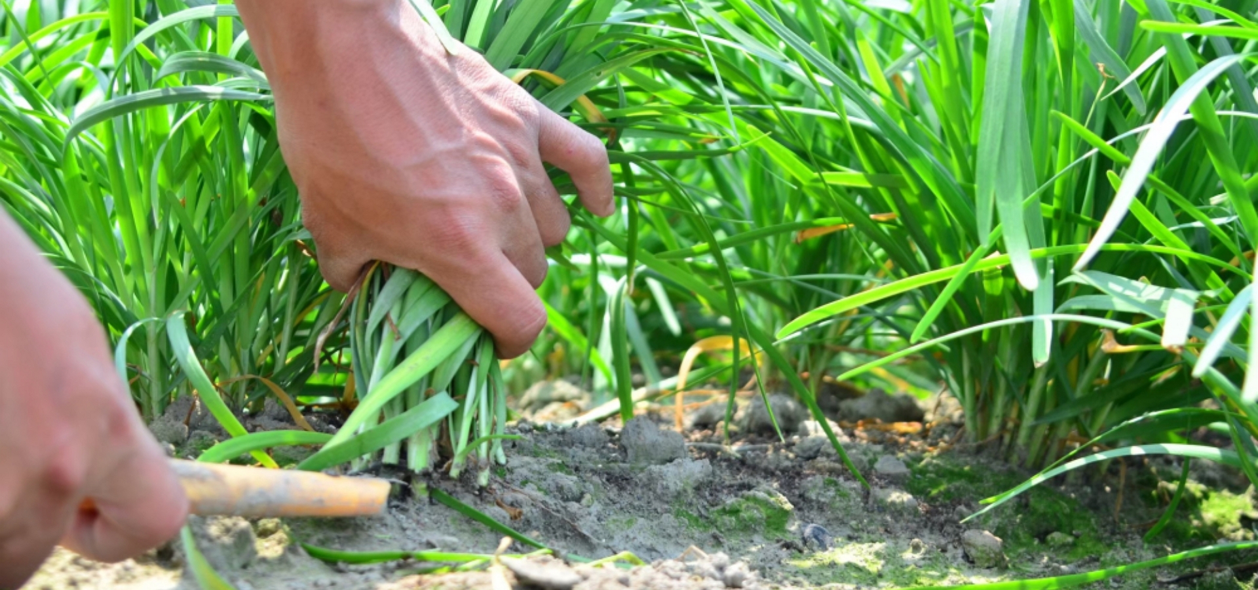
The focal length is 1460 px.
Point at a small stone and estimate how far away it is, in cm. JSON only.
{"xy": [882, 408], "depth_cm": 77.6}
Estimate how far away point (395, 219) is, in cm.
51.1
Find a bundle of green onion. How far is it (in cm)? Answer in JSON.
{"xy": [423, 376], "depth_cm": 50.4}
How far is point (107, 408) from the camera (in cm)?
37.6
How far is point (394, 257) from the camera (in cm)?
52.1
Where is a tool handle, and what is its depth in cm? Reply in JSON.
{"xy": [273, 492], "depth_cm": 43.3}
